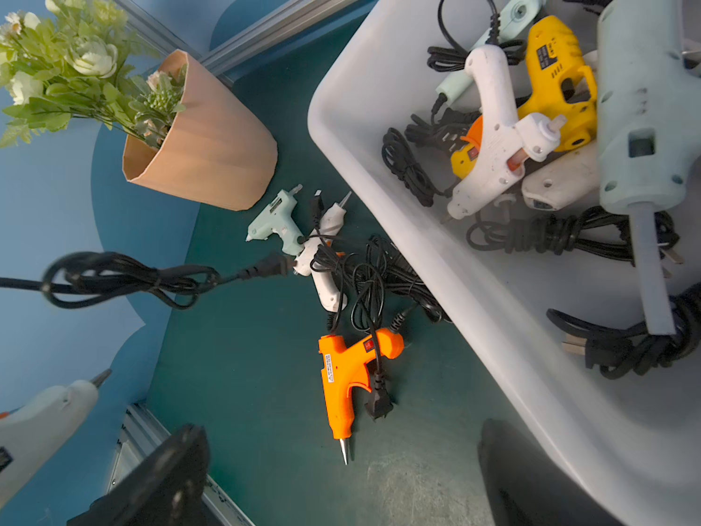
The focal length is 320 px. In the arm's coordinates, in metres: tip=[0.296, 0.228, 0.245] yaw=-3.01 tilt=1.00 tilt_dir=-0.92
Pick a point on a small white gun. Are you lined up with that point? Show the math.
Small white gun: pixel (326, 288)
Going straight down, the gripper lands at: (504, 415)
Error right in the picture ≈ -0.174 m
Error up in the picture ≈ 0.129 m
Picture right, in the arm's axes = (cos(yaw), sin(yaw)) = (cos(-3.01), sin(-3.01)) = (-0.991, -0.131)
Picture up, in the arm's axes = (-sin(yaw), cos(yaw)) = (0.131, -0.991)
Move = error right × picture right + error up × picture up = -0.174 × (-0.991, -0.131) + 0.129 × (0.131, -0.991) = (0.189, -0.105) m
Target = tip + move = (0.296, 0.228) + (0.189, -0.105) = (0.485, 0.123) m
Distance to move = √(0.189² + (-0.105)²) = 0.216 m
Lined up (within 0.02 m)? 0.216 ≥ 0.02, so no
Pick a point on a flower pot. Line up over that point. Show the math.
Flower pot: pixel (208, 141)
Going straight down, the gripper lands at: (504, 415)
Error right in the picture ≈ -0.294 m
Error up in the picture ≈ 0.317 m
Picture right, in the arm's axes = (cos(yaw), sin(yaw)) = (cos(-3.01), sin(-3.01)) = (-0.991, -0.131)
Picture up, in the arm's axes = (-sin(yaw), cos(yaw)) = (0.131, -0.991)
Move = error right × picture right + error up × picture up = -0.294 × (-0.991, -0.131) + 0.317 × (0.131, -0.991) = (0.333, -0.276) m
Target = tip + move = (0.296, 0.228) + (0.333, -0.276) = (0.629, -0.048) m
Distance to move = √(0.333² + (-0.276)²) = 0.433 m
Already lined up (within 0.02 m)? 0.433 ≥ 0.02, so no
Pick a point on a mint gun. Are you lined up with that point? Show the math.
Mint gun: pixel (277, 222)
Going straight down, the gripper lands at: (504, 415)
Error right in the picture ≈ -0.265 m
Error up in the picture ≈ 0.239 m
Picture right, in the arm's axes = (cos(yaw), sin(yaw)) = (cos(-3.01), sin(-3.01)) = (-0.991, -0.131)
Picture up, in the arm's axes = (-sin(yaw), cos(yaw)) = (0.131, -0.991)
Move = error right × picture right + error up × picture up = -0.265 × (-0.991, -0.131) + 0.239 × (0.131, -0.991) = (0.294, -0.202) m
Target = tip + move = (0.296, 0.228) + (0.294, -0.202) = (0.590, 0.026) m
Distance to move = √(0.294² + (-0.202)²) = 0.357 m
Lined up (within 0.02 m)? 0.357 ≥ 0.02, so no
